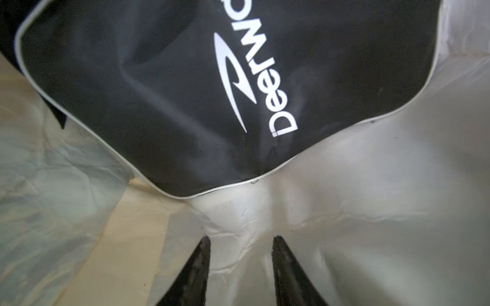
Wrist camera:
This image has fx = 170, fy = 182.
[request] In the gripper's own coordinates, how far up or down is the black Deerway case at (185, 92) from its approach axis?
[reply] Up 0.065 m.
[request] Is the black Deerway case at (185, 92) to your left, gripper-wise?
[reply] Yes.
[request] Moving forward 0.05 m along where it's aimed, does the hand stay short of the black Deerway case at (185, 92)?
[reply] Yes.
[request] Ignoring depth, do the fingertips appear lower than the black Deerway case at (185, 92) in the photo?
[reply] Yes.
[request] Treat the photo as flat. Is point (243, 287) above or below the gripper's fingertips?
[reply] Below.
